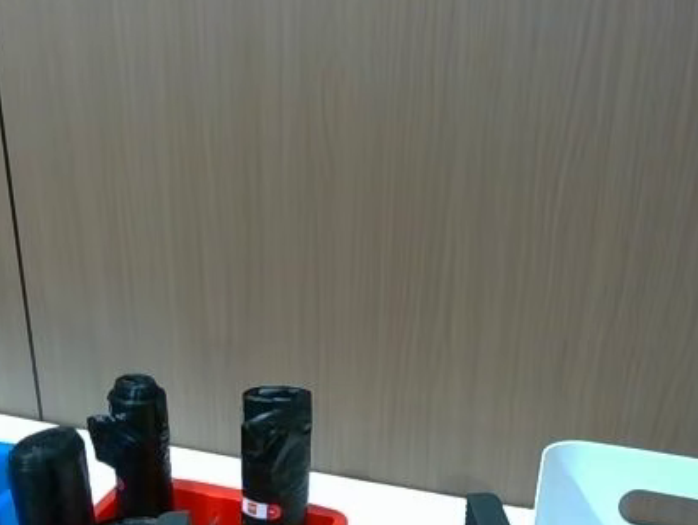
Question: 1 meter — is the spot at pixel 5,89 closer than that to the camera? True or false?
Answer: true

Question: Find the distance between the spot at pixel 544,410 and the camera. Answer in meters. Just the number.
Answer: 0.567

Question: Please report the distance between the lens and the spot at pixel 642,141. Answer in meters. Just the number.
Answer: 0.501

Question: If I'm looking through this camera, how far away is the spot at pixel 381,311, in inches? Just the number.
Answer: 23.0

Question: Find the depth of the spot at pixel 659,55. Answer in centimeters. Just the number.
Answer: 48.5

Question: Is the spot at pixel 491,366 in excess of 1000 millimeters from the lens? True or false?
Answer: false

